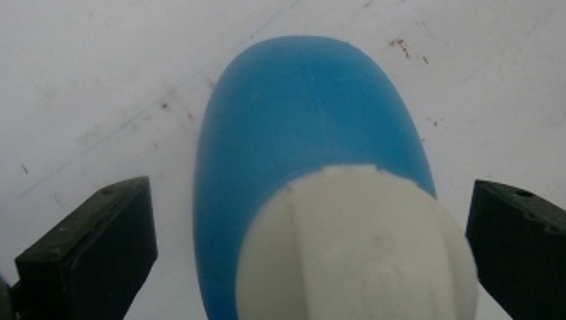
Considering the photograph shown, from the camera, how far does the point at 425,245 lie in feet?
0.140

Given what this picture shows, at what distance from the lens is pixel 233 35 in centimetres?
23.6

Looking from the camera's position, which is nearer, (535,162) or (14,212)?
(14,212)

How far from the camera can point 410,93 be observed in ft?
0.809

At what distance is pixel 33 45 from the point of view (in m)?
0.225

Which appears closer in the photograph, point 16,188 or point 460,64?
point 16,188

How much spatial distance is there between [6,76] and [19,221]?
3.52 inches

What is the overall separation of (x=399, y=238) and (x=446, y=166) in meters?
0.224

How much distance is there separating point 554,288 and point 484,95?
0.208m

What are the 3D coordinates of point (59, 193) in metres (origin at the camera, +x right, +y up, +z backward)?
(-0.138, -0.021, -0.225)

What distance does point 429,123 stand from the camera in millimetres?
247

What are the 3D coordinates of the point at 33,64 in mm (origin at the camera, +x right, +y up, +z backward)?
(-154, 59, -225)

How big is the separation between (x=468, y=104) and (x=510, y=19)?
2.47 inches

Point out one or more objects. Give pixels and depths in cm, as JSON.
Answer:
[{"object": "white cap", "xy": [356, 274], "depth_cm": 4.2}]

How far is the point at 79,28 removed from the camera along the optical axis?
0.748 ft

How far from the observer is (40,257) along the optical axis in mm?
59

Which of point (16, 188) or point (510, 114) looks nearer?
point (16, 188)

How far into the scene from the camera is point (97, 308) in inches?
2.67
